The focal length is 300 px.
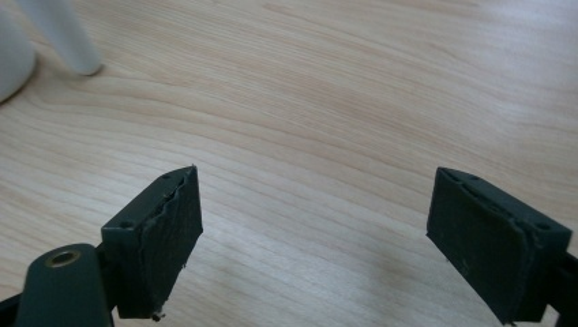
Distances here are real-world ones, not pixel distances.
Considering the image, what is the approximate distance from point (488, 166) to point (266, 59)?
13.4 centimetres

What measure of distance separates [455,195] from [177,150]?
12.2 cm

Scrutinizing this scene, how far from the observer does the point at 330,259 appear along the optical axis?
0.119 m

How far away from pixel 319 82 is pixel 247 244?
0.100 metres

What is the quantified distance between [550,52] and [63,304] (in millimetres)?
258

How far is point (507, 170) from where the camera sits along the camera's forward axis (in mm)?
140

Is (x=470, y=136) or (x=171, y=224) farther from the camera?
(x=470, y=136)

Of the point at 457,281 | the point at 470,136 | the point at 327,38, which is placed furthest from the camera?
the point at 327,38

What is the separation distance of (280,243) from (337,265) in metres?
0.025

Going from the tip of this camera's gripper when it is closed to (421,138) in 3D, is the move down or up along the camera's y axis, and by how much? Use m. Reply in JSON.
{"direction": "up", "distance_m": 0.019}

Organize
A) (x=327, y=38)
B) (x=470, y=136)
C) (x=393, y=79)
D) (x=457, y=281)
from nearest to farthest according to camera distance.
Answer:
(x=457, y=281), (x=470, y=136), (x=393, y=79), (x=327, y=38)

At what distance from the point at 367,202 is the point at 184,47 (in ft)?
0.485

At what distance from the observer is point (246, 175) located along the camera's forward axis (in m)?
0.140

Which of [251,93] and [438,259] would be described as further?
[251,93]

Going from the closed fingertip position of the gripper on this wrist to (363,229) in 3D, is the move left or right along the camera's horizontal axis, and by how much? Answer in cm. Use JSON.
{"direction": "right", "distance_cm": 2.3}

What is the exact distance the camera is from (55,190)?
136 millimetres

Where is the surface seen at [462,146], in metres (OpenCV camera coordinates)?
(0.087, -0.008, 0.147)

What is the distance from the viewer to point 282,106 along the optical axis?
162mm

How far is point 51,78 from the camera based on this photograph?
0.174 meters

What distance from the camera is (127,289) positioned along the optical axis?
0.206 ft

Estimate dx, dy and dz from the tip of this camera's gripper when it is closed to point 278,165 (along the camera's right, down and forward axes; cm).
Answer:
(-1.4, -0.5, 3.0)

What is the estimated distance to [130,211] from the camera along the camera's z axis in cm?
6.5

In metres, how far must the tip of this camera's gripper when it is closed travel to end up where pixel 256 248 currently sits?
0.037

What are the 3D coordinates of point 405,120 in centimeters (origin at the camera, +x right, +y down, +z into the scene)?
(6.2, -2.2, 15.6)

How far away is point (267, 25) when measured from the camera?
0.199 m

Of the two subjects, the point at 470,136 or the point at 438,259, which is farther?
the point at 470,136

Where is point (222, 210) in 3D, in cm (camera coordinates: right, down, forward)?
(-2.9, 2.1, 13.0)
